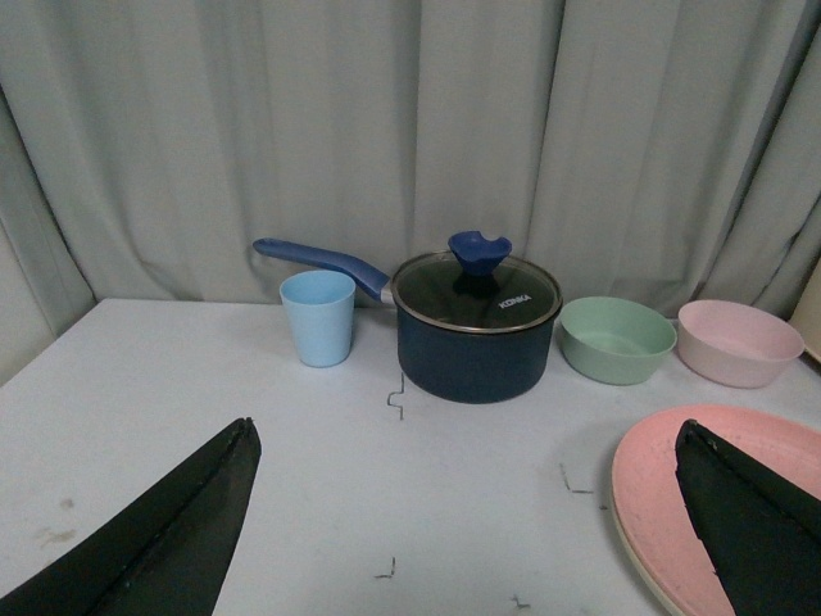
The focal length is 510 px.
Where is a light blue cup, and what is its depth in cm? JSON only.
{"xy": [323, 330], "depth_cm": 51.8}
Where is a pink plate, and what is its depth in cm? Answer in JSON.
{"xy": [639, 471], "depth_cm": 40.8}
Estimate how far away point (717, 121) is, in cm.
50.5
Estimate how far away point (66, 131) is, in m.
0.512
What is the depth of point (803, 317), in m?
0.578
